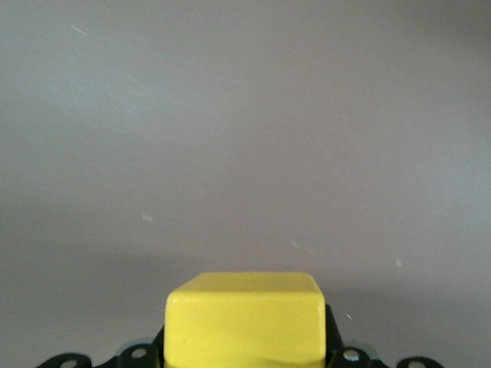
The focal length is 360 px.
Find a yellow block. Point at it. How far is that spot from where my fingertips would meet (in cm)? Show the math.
Where the fingertips would meet: at (256, 323), depth ~ 16.4 cm
Yellow block: at (245, 331), depth ~ 10.9 cm
Ahead = object depth - fingertip depth = 10.9 - 16.4 = -5.5 cm
Right of the fingertips ~ 0.0 cm
Down from the fingertips ~ -1.8 cm
Distance = sqrt(ahead**2 + right**2 + down**2) = sqrt((-5.5)**2 + 0.0**2 + (-1.8)**2) = 5.8 cm
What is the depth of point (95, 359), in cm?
26.4
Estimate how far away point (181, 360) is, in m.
0.11
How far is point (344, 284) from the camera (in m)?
0.27
